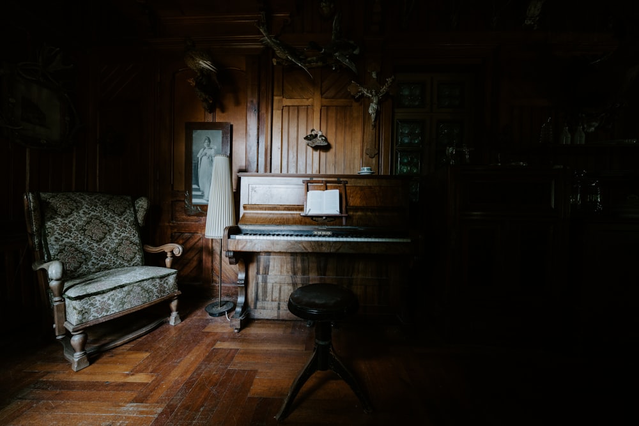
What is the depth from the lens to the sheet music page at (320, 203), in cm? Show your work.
Edge pixels: (306, 202), (339, 202)
Physical span across the line of sight ~ 32.6 cm
Apparent span = 339 - 306 = 33 px
Focal length ~ 260 px
Depth = focal length * physical span / apparent span = 260 * 32.6 / 33 = 256.8 cm
